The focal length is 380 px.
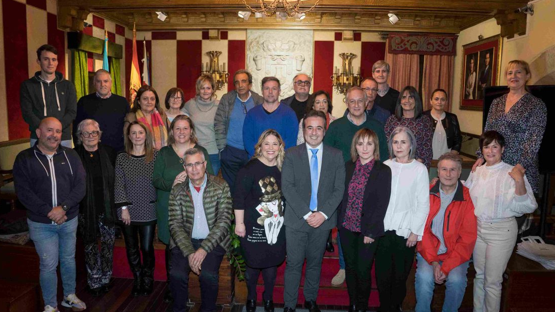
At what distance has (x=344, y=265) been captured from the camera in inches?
126

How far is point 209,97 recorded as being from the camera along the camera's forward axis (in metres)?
3.92

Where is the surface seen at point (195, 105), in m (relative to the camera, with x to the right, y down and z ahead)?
(-0.85, -0.53, 3.99)

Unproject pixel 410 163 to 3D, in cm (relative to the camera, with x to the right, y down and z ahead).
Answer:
(94, 5, 271)

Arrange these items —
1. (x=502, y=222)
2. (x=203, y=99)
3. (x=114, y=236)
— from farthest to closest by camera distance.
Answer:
(x=203, y=99)
(x=114, y=236)
(x=502, y=222)

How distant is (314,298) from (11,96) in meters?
4.63

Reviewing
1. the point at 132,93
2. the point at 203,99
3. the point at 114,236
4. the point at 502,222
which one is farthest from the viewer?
the point at 132,93

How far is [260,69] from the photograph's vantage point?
785 centimetres

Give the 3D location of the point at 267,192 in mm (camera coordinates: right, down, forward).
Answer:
(-69, 261, 2766)

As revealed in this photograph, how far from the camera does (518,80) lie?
3.19 m

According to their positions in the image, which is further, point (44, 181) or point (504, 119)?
point (504, 119)

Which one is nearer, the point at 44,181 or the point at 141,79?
the point at 44,181

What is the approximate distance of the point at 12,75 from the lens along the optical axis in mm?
4949

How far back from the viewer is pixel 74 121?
401cm

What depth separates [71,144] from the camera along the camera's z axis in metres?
4.14

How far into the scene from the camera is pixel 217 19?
25.1ft

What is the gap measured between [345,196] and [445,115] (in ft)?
6.72

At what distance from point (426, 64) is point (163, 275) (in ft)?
21.0

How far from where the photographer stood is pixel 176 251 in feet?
9.36

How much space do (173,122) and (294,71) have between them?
16.7 feet

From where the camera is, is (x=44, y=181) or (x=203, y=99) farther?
(x=203, y=99)

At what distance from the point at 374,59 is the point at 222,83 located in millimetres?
3156

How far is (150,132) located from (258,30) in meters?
5.19
